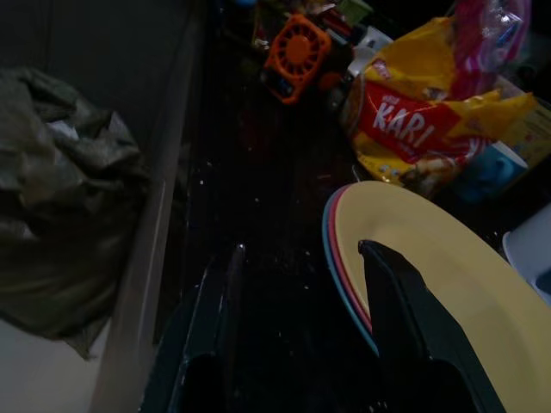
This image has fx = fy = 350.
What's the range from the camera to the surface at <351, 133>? 15.7 inches
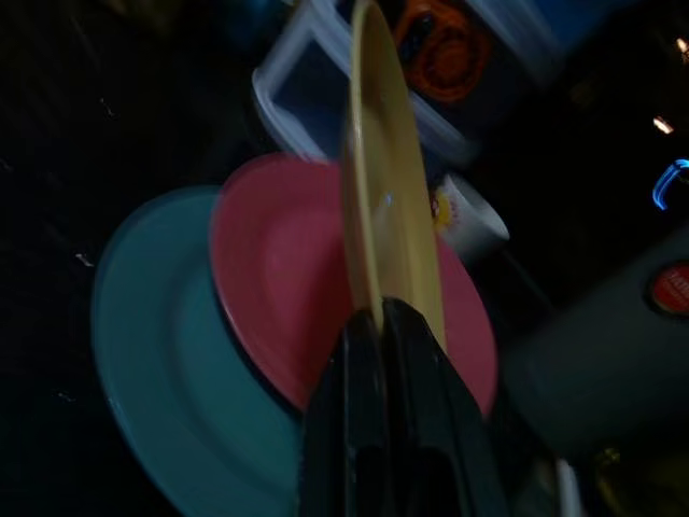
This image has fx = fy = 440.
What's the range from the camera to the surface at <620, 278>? 14.5 inches
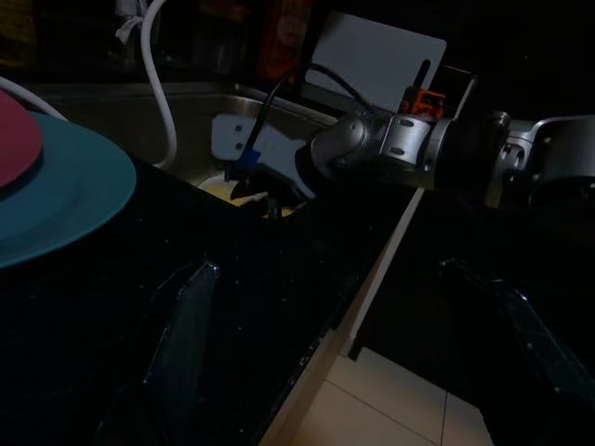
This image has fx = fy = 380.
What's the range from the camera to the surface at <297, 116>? 31.5 inches
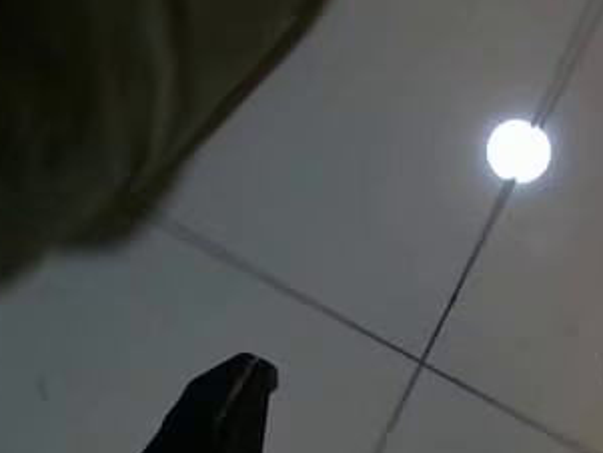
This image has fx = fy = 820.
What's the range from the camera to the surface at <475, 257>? 25.0 inches
